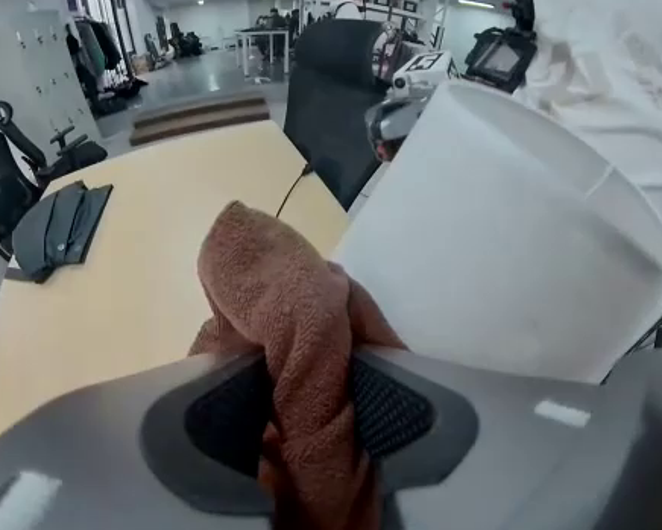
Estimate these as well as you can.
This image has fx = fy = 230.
the spot at pixel (310,141) z-depth = 67.2 centimeters
closest between the spot at pixel (134,368) and the spot at pixel (325,173) = the spot at pixel (134,368)
the spot at pixel (202,113) distance from lens = 227.5 centimeters
nearer item, the spot at pixel (427,94) vs the spot at pixel (190,243) = the spot at pixel (427,94)
camera range to the spot at pixel (196,321) = 35.9 centimeters
the spot at pixel (325,173) distance from the spot at pixel (427,94) = 44.5 centimeters
